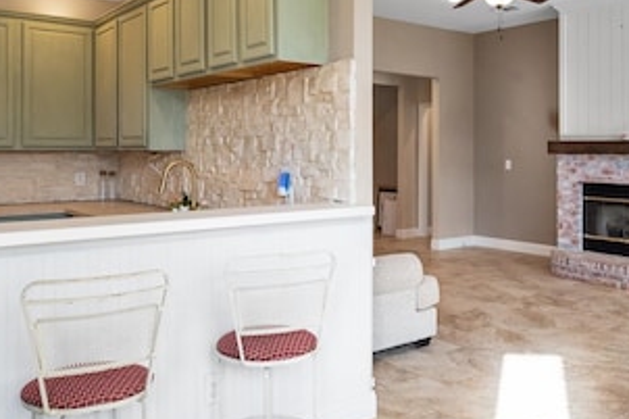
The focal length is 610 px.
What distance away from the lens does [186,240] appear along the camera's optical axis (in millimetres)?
2550

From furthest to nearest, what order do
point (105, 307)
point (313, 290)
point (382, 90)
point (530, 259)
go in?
point (382, 90), point (530, 259), point (313, 290), point (105, 307)

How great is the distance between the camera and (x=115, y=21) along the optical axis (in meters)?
4.97

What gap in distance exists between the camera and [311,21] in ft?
10.6

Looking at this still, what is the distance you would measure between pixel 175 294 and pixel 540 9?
6.02 metres

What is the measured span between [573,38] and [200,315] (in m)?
5.68

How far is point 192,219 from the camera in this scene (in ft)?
8.27

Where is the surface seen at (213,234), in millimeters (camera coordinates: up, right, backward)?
(-96, -418, -2611)

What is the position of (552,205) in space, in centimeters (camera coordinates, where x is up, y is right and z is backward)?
(7, 297, -752)

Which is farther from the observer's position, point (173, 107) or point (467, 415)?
point (173, 107)

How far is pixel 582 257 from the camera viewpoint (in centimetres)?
640

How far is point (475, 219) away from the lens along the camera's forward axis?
852 centimetres

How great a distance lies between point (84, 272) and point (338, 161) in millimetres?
1414

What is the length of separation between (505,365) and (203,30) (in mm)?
2822

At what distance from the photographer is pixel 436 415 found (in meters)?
3.22

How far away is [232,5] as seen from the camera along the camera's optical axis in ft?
11.3

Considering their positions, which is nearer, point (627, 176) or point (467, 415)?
point (467, 415)

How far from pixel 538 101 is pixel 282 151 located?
4955 mm

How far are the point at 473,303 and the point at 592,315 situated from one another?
972 mm

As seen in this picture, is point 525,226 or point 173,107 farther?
point 525,226

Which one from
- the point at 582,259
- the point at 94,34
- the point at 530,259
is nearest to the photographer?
the point at 94,34

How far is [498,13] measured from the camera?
6882 millimetres

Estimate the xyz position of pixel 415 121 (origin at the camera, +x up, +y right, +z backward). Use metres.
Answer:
(1.38, 1.58, -9.39)
